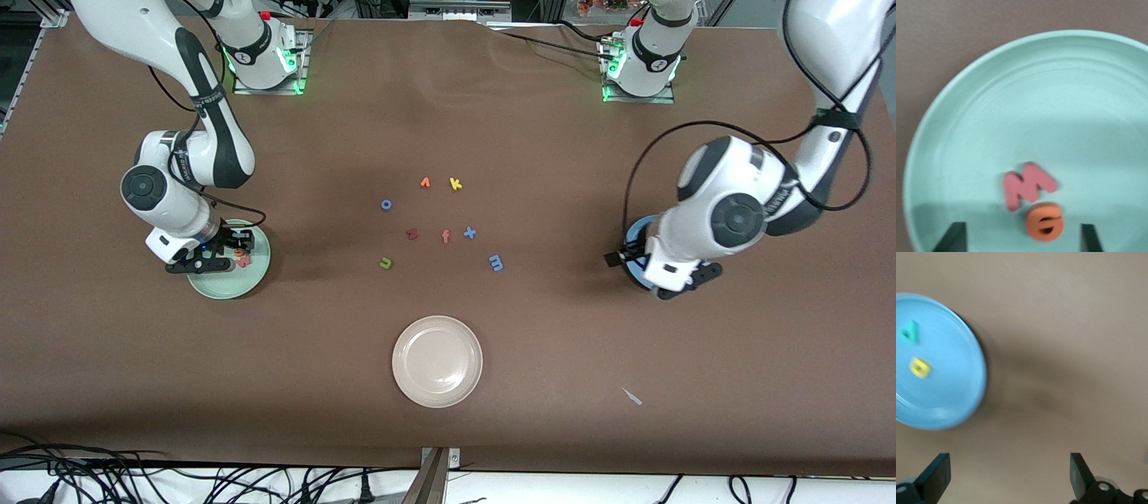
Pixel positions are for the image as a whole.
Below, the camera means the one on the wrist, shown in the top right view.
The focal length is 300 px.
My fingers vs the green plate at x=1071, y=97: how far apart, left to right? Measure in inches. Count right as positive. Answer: 1.1
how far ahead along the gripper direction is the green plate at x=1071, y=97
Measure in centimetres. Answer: 3.4
